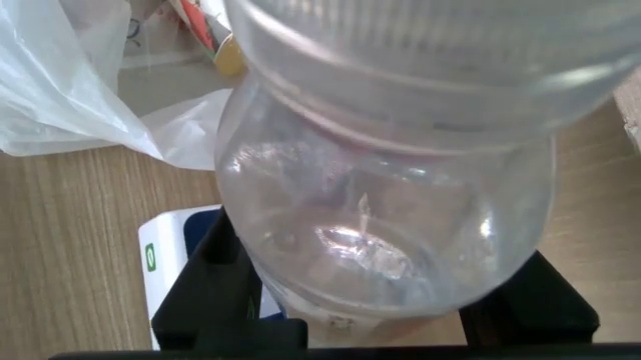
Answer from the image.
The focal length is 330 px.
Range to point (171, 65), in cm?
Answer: The depth is 28.1 cm.
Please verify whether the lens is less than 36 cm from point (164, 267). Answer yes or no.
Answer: Yes.
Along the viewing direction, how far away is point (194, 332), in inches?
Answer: About 2.5 in.
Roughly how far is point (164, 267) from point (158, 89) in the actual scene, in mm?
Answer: 149 mm
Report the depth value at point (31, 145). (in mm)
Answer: About 198 mm from the camera.
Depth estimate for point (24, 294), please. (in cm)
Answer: About 19.0 cm from the camera.
